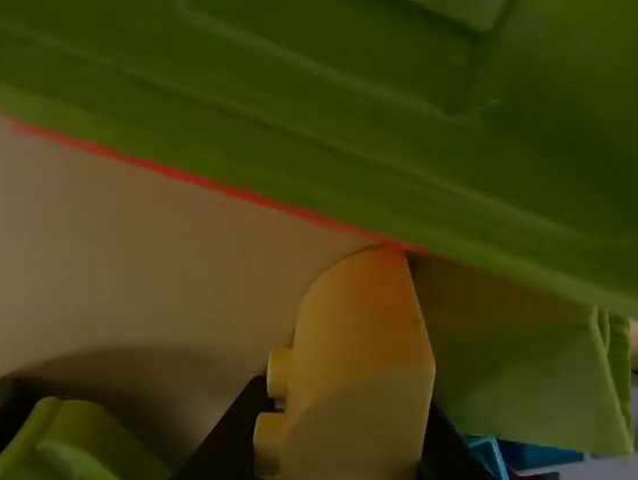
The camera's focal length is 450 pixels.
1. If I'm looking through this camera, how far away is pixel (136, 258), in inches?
The camera is 3.3 in from pixel (136, 258).
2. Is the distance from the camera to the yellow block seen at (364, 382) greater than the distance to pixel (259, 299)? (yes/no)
No.
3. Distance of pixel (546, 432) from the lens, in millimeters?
The depth is 79 mm.
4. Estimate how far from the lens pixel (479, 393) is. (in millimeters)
Looks like 79 mm.
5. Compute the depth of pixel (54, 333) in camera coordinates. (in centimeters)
Depth: 8.9 cm.
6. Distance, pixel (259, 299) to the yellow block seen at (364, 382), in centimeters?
~3.7 cm
